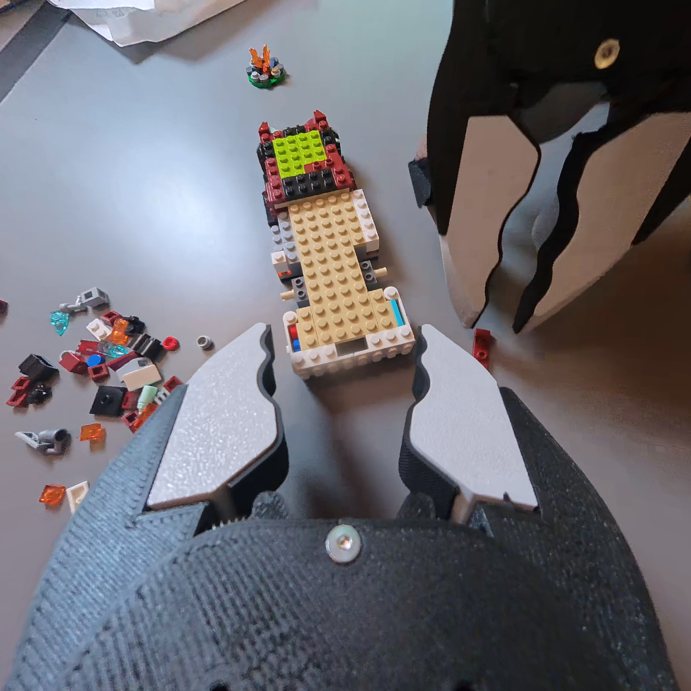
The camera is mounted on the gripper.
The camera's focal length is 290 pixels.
Between the surface at <491, 268> and the brick model at <329, 269>, the one closer to the camera is the surface at <491, 268>.
Between the surface at <132, 79> and the surface at <124, 345>, the lens is nearest to the surface at <124, 345>.
The camera's distance to the surface at <587, 299> comes out to 170 millimeters.
A string stretched from the brick model at <329, 269> to the surface at <132, 79> would measure 294 millimeters.
The estimated distance from the surface at <158, 434> to the surface at <124, 345> is 136 millimeters.
The front-to-back separation from the surface at <158, 434> back to the surface at <339, 482> is 72 millimeters.
The estimated depth of the surface at <632, 31> from the camera is 80 millimeters.
